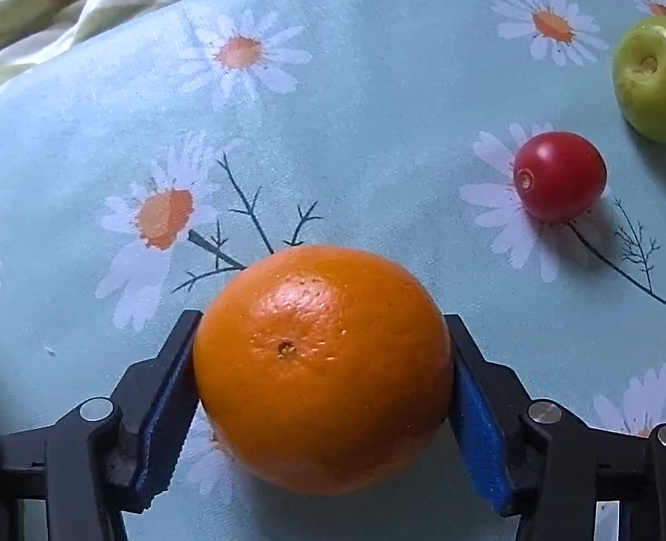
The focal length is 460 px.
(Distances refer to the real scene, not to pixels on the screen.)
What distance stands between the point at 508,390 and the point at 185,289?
97 mm

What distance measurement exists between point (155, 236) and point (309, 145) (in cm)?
6.1

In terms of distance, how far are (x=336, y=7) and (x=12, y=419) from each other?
0.208 metres

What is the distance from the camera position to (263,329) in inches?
3.50

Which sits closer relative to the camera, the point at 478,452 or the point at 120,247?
the point at 478,452

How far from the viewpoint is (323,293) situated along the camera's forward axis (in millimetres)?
92

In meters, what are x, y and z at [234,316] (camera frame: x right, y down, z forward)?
(-0.020, 0.010, 0.093)

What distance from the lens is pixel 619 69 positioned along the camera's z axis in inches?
5.76

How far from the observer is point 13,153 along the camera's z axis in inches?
6.01

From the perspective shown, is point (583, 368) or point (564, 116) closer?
point (583, 368)

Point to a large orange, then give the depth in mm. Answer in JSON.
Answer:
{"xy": [324, 369], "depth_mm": 85}

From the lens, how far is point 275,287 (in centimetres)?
9.4

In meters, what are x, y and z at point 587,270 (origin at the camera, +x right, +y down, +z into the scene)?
(0.087, 0.002, 0.142)

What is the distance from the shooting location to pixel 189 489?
4.69 inches

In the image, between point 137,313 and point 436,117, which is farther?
point 436,117

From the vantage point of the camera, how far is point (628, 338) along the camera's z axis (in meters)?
0.134

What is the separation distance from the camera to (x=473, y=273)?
0.142 meters

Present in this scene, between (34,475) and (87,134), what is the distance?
13.4cm
